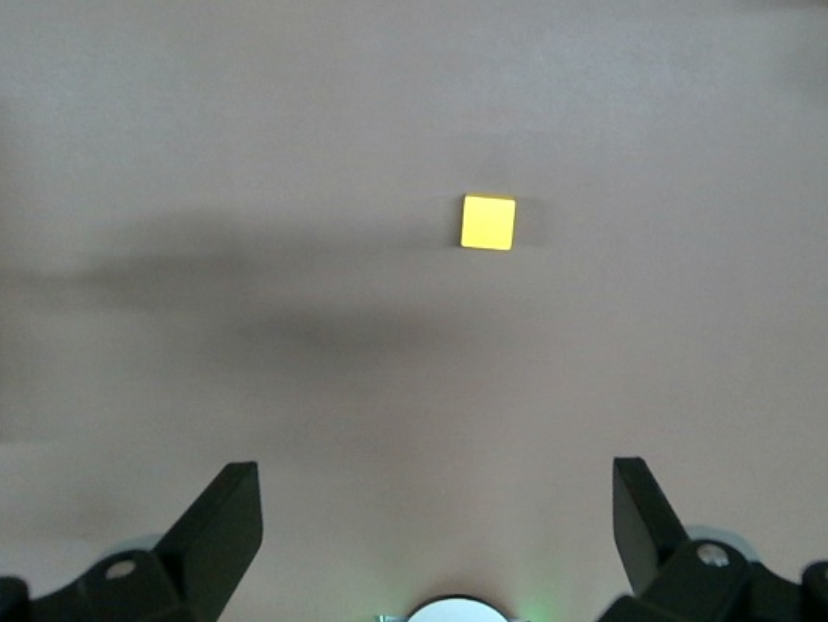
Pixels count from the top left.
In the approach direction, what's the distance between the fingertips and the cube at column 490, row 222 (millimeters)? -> approximately 423 millimeters
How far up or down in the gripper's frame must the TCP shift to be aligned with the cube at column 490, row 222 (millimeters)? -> 40 millimeters up
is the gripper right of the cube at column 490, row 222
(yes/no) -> no
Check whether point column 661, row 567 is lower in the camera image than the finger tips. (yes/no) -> yes
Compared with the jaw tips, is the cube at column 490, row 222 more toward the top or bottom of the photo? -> top
